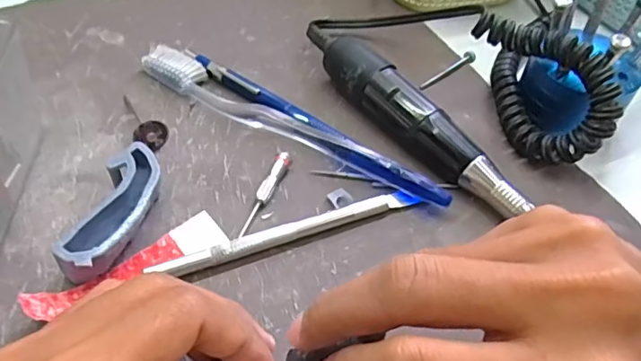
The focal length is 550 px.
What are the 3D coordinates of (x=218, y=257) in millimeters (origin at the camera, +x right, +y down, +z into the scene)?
(-43, 33, 233)

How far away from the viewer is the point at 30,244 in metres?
0.239

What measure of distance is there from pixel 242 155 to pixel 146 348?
14.7 centimetres

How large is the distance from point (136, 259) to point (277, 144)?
9.4 centimetres

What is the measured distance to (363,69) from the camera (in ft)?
0.961

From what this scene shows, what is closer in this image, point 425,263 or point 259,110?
point 425,263

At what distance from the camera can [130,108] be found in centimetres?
29.8

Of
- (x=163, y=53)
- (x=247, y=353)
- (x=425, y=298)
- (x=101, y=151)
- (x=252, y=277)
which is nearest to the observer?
(x=425, y=298)

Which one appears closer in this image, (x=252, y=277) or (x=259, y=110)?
(x=252, y=277)

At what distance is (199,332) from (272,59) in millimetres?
212

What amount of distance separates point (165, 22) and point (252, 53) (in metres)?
0.062

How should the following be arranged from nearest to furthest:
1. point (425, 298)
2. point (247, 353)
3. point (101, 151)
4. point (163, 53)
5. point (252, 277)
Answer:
point (425, 298) → point (247, 353) → point (252, 277) → point (101, 151) → point (163, 53)

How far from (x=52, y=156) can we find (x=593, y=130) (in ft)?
0.865

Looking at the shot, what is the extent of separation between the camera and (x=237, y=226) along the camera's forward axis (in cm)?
25.3

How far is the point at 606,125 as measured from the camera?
262mm

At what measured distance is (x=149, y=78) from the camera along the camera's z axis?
0.314m

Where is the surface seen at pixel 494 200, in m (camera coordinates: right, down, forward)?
(0.083, 0.010, 0.262)

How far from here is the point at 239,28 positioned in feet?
1.160

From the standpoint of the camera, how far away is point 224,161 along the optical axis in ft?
0.917

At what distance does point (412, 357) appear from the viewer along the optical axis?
13.4cm

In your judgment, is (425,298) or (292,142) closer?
(425,298)

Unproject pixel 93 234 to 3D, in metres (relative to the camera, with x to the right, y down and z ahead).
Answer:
(-0.094, 0.023, 0.229)

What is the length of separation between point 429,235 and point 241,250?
0.089 m
